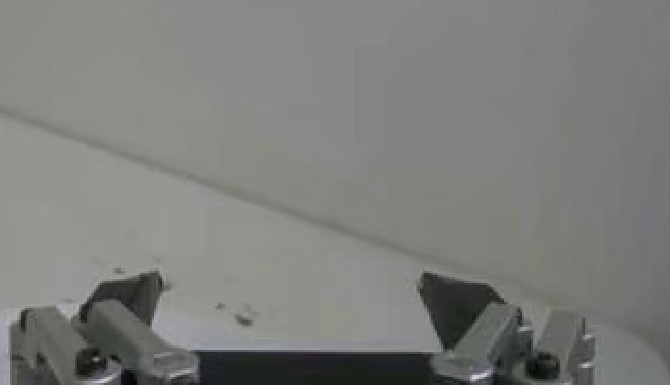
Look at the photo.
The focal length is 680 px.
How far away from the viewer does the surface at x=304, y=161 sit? It's roughly 540mm from the lens.
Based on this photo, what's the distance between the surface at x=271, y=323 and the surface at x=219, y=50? 217mm or so.
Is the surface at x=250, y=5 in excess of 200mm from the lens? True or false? True
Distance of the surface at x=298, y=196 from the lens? It's roughly 551mm from the lens.
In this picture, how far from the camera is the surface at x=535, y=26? About 474mm from the camera.
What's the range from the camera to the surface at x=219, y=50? Around 518mm.
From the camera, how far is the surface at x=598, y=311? About 546mm.
